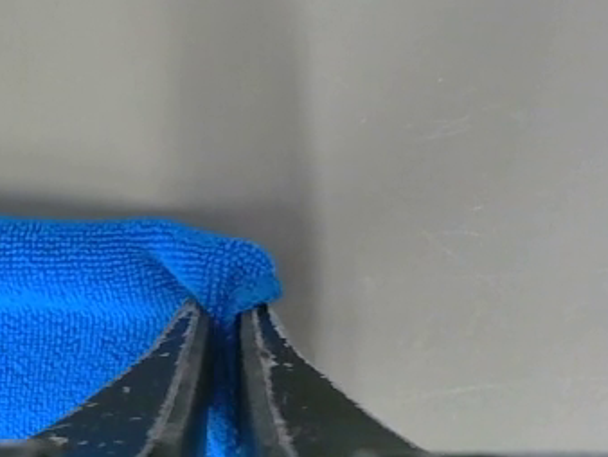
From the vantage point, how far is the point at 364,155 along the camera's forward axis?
140mm

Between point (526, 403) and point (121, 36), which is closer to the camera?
point (121, 36)

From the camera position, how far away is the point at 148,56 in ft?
0.44

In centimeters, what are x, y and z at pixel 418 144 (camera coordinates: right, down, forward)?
(2.2, -1.6, 13.9)

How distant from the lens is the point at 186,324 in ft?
0.40

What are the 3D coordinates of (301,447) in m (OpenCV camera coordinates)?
(0.000, 0.023, 0.075)

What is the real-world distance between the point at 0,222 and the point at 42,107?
2.5 cm

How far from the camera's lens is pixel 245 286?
0.456 feet

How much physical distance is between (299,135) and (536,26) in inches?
1.89

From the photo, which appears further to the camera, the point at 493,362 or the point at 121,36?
the point at 493,362

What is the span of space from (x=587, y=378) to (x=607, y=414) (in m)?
0.01

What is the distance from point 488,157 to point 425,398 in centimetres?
5.4

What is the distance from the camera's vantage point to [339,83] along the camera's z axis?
135 mm

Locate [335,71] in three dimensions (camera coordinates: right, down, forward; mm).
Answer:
(6, -30, 135)

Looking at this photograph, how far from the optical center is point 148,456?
68 millimetres

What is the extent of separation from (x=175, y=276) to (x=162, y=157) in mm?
24

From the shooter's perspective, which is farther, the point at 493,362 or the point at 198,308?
the point at 493,362

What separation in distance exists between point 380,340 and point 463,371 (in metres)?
0.02

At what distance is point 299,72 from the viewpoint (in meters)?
0.14

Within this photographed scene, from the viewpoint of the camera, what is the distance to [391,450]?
0.07m

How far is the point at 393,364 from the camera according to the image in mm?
154
